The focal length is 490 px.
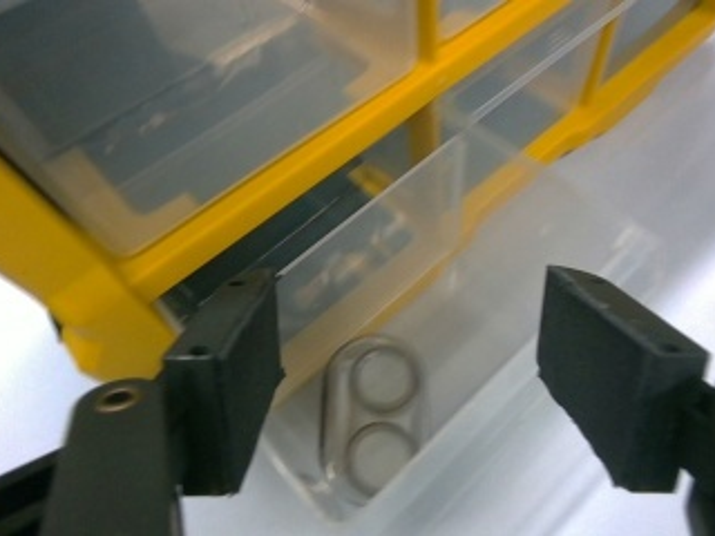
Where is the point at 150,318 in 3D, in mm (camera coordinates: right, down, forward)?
(-58, 14, 138)

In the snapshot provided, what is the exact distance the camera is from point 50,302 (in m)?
0.12

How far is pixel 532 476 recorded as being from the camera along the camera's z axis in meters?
0.20

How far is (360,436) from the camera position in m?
0.18

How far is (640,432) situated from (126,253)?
0.13 m

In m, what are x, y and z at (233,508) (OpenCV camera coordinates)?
(-0.053, 0.103, 0.209)

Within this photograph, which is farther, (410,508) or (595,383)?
(410,508)

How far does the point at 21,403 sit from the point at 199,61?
0.22m

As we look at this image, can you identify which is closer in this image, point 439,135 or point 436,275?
point 439,135

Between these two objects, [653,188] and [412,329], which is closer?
[412,329]

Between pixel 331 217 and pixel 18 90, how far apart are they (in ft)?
0.58

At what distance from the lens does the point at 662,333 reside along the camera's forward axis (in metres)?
0.07

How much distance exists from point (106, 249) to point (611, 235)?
142 mm

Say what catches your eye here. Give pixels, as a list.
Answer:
- clear plastic drawer (425, 369)

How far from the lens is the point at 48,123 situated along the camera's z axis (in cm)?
10.5

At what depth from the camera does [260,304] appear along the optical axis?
0.09 m

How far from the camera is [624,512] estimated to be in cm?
18.6

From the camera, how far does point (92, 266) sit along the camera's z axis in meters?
0.12
